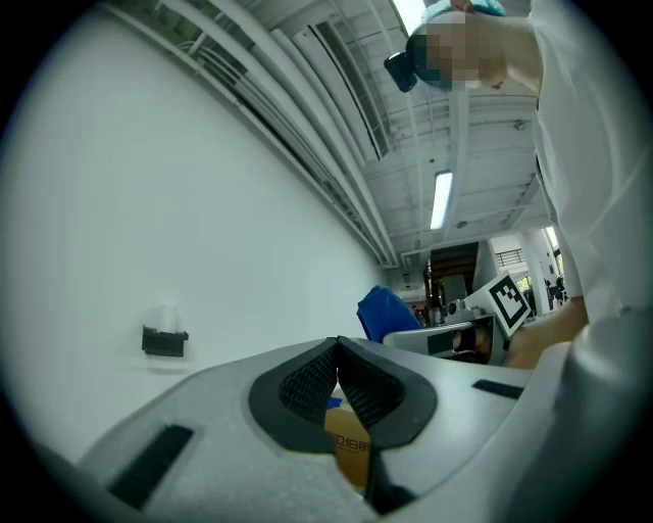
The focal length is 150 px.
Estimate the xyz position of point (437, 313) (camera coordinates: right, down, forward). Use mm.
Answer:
(2756, 1340, 3444)

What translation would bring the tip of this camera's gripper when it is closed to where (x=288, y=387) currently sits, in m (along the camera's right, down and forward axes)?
(-0.028, 0.005, -0.051)

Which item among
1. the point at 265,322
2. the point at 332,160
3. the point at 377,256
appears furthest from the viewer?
the point at 377,256

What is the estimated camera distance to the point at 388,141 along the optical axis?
4.139 ft

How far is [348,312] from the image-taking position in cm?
187.3

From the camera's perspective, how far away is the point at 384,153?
1.28 meters

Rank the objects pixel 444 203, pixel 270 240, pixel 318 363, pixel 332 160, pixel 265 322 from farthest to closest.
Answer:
pixel 444 203, pixel 332 160, pixel 270 240, pixel 265 322, pixel 318 363

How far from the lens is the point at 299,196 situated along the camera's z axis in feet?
4.40

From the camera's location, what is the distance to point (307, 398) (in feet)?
0.23

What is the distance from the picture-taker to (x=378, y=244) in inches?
110.97

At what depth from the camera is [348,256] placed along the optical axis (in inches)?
84.76

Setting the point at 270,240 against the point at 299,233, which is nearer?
the point at 270,240

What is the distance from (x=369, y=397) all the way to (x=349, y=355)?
2.8 cm

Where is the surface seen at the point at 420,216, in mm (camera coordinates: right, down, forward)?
(1580, -805, 2439)

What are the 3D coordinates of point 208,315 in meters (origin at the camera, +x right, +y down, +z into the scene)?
(-0.543, 0.238, 0.559)

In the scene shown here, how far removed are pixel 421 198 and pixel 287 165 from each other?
1.97 m

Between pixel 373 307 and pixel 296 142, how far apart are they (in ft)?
5.02

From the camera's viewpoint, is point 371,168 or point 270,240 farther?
point 371,168

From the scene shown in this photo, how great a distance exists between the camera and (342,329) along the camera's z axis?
163.8 centimetres

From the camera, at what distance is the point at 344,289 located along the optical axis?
1.87m

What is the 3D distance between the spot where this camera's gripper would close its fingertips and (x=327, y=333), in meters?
1.40

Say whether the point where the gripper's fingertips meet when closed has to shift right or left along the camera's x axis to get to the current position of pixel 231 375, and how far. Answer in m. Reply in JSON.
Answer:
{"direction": "left", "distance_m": 0.055}

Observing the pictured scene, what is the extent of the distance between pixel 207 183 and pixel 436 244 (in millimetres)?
3965

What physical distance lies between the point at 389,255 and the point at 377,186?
5.932ft

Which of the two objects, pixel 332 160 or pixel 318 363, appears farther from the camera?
pixel 332 160

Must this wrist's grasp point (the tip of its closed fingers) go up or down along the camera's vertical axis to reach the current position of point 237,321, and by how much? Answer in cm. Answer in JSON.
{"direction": "down", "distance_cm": 24.6}

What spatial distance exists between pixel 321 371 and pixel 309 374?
0.039ft
